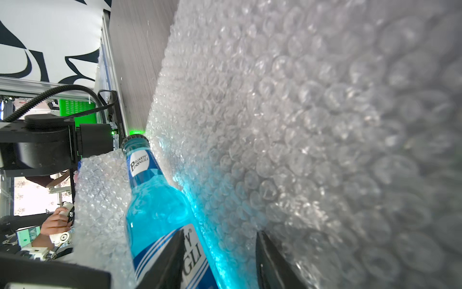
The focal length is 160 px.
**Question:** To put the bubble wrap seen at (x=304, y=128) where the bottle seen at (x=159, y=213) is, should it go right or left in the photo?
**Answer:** Left.

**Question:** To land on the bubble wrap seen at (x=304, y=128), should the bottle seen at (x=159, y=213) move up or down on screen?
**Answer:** Up.

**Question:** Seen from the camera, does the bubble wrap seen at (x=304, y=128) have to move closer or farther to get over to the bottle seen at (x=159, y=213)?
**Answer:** Farther.

